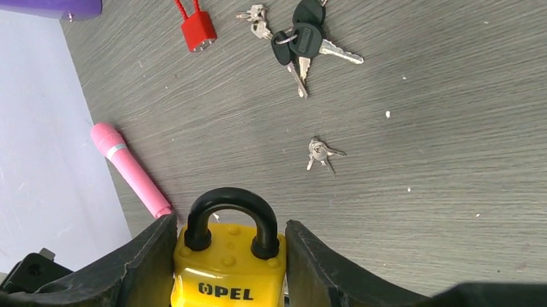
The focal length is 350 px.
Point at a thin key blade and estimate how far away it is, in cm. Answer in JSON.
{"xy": [328, 49], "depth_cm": 28.0}
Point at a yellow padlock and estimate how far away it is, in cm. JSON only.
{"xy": [230, 256], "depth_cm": 13.8}
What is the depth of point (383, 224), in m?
0.305
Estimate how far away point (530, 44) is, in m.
0.201
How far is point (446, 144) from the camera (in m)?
0.249
